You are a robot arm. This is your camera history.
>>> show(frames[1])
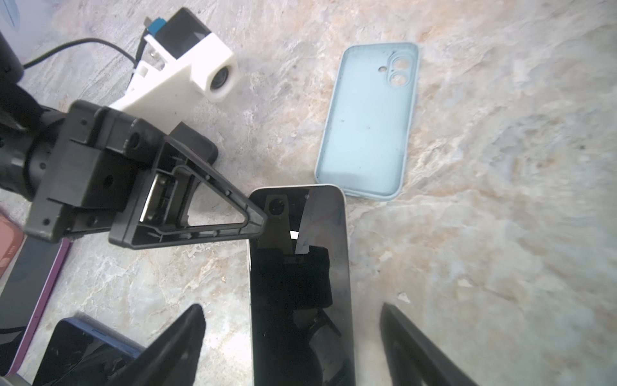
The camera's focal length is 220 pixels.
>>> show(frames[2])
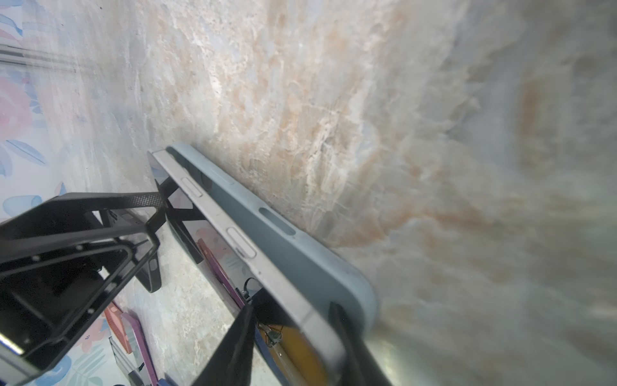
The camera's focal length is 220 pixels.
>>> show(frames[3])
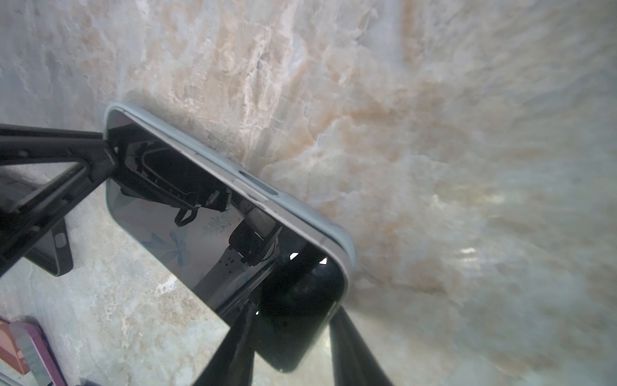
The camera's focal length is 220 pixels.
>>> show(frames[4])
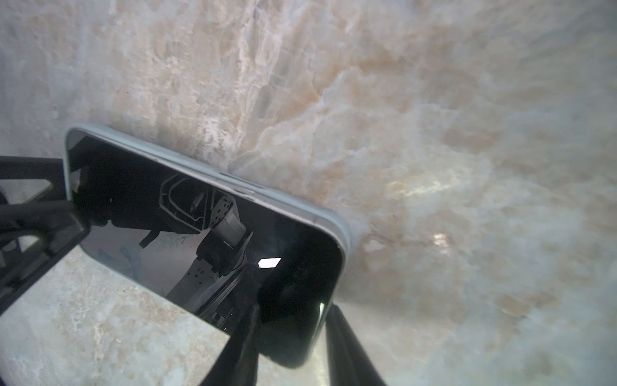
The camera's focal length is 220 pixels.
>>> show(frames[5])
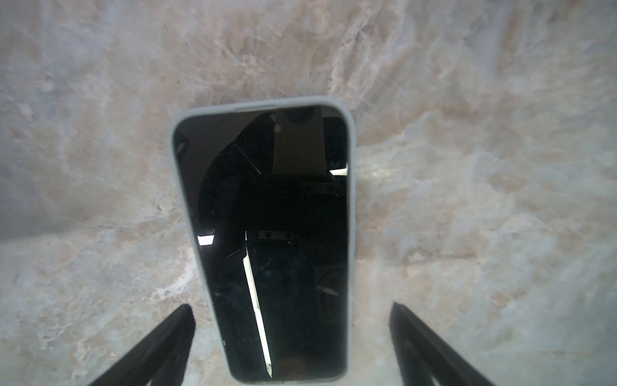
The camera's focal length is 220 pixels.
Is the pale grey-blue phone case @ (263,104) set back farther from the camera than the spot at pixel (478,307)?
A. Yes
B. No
B

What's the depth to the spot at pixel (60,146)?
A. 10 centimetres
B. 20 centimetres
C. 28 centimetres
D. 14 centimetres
A

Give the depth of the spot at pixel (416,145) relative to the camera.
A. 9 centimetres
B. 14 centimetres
A

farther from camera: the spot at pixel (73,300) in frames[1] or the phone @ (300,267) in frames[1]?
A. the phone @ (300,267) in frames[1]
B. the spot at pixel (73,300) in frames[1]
B

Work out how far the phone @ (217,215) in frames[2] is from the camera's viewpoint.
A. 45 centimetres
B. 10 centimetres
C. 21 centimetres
B

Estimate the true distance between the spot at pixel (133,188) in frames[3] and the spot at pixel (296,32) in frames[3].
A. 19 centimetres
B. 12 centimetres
B

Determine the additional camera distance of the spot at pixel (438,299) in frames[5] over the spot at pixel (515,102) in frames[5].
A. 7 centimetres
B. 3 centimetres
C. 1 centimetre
B

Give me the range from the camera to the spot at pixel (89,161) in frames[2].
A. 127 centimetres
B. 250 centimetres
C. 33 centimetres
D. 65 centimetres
C

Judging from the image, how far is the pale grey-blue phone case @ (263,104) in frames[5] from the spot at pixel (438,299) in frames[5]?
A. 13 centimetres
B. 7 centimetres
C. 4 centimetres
A

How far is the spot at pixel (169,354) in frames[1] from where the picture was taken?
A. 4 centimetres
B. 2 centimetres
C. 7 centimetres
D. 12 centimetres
C

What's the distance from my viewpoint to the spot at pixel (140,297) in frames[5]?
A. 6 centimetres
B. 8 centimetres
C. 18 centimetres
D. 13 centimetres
D

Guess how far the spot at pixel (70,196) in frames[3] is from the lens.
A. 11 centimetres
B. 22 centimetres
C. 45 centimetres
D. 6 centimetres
A

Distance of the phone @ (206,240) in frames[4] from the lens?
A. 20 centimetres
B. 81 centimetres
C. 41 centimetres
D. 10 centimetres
D

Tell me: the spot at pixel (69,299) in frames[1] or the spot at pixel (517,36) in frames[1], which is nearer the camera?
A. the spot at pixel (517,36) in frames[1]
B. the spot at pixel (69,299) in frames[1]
A

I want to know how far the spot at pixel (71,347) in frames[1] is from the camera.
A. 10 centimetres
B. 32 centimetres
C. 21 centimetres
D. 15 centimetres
C

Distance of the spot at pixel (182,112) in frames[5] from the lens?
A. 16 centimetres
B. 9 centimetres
B

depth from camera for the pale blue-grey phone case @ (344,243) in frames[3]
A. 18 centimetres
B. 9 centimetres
B

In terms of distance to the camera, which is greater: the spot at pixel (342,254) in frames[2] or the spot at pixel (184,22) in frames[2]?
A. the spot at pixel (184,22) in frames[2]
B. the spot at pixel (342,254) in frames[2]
A

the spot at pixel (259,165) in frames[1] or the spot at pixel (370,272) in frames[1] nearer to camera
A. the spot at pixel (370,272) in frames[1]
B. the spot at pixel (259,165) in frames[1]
A

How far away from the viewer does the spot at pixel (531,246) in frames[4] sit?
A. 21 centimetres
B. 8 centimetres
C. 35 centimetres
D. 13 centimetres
B

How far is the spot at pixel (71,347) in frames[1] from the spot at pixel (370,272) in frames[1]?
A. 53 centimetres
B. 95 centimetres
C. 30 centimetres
C

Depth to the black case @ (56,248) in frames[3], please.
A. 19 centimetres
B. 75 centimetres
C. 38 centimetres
A

